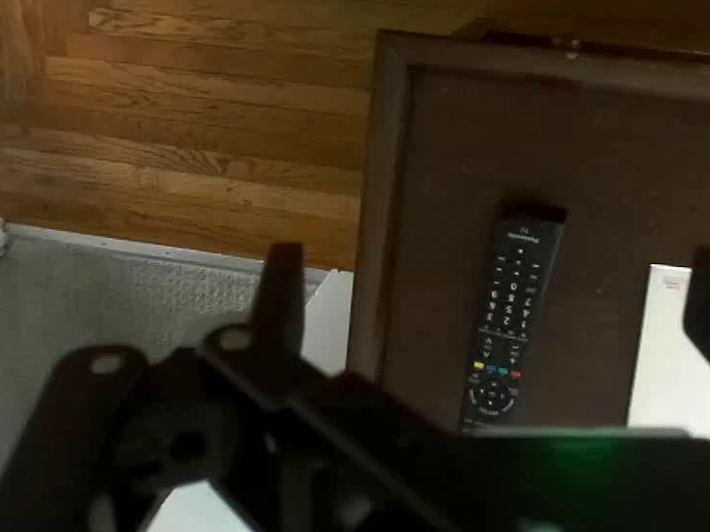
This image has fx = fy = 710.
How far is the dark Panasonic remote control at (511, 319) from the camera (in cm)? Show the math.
True span: about 4.8 cm
Opposite edges: (479, 312), (532, 324)
Span in the image = sqrt((532 - 479)^2 + (324 - 312)^2) = 54 px
Distance = focal length * true span / span in the image = 710 * 4.8 / 54 = 63.1 cm
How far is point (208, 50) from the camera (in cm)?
139.2
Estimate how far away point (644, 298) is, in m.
0.628
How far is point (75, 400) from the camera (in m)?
0.098
